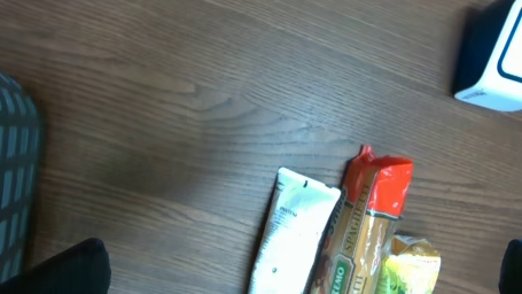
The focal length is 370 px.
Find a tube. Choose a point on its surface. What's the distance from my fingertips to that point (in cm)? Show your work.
Where the fingertips would meet: at (295, 260), depth ≈ 9.5 cm
Tube: at (303, 198), depth ≈ 38.0 cm
Forward = object depth − fingertip depth = 38.0 − 9.5 = 28.5 cm
Right of the fingertips ≈ 0.5 cm
Down from the fingertips ≈ 3.7 cm
Distance = √(forward² + right² + down²) = √(28.5² + 0.5² + 3.7²) = 28.7 cm
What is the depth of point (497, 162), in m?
0.47
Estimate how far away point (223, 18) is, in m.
0.40
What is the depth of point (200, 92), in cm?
39.2
